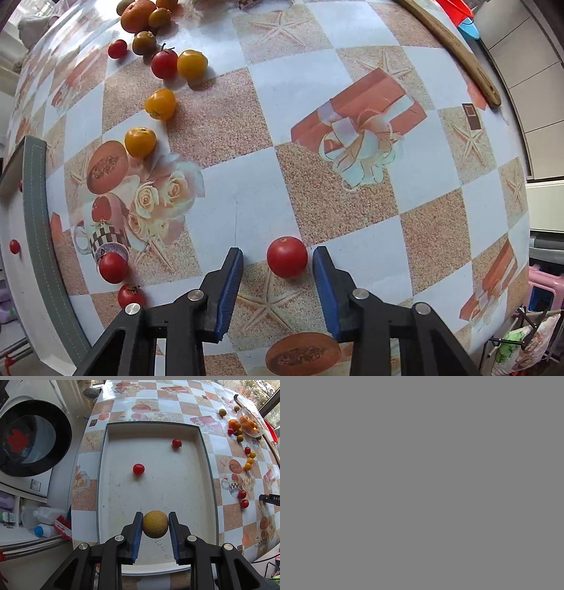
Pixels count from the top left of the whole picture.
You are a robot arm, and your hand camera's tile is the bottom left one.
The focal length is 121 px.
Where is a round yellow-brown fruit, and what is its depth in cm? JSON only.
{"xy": [155, 524], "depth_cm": 10.5}
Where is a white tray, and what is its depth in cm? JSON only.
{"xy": [208, 476], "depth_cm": 22.4}
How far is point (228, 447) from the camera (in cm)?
28.6
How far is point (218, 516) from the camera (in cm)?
23.4
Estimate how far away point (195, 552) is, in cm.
6.2
